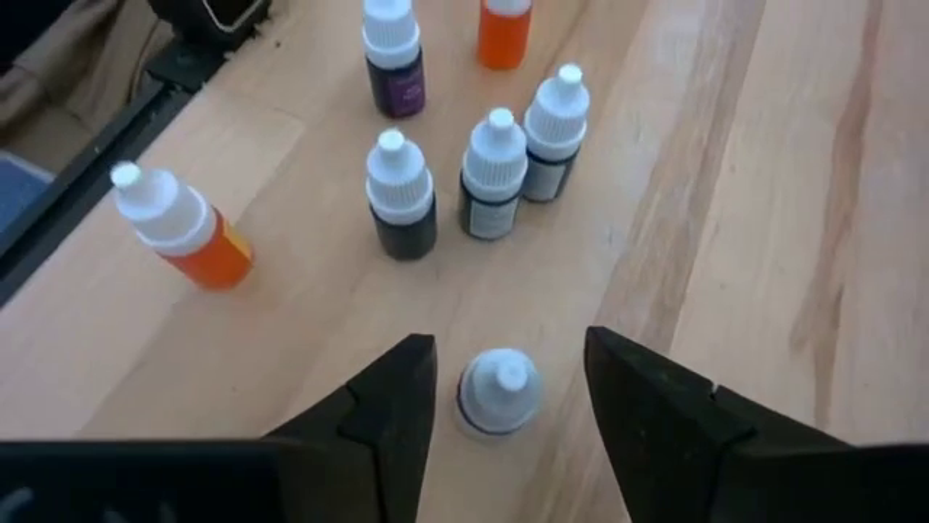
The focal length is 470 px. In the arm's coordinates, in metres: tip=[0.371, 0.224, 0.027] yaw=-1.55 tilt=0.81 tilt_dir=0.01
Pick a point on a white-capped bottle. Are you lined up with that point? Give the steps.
White-capped bottle: pixel (498, 392)
Spot straight below the gripper: (512, 344)
Error right in the picture ~ -0.004 m
Error up in the picture ~ -0.013 m
Picture right, in the arm's axes = (cos(yaw), sin(yaw)) = (cos(-1.55), sin(-1.55)) = (0.021, -1.000)
Picture up, in the arm's axes = (-sin(yaw), cos(yaw)) = (1.000, 0.021)
Move = error right * picture right + error up * picture up = -0.004 * (0.021, -1.000) + (-0.013) * (1.000, 0.021) = (-0.013, 0.004) m
Goal = tip + move = (0.371, 0.224) + (-0.013, 0.004) = (0.358, 0.228) m
Distance to move = sqrt((-0.013)**2 + 0.004**2) = 0.014 m
Lined up (within 0.02 m)? 0.014 < 0.02, so yes
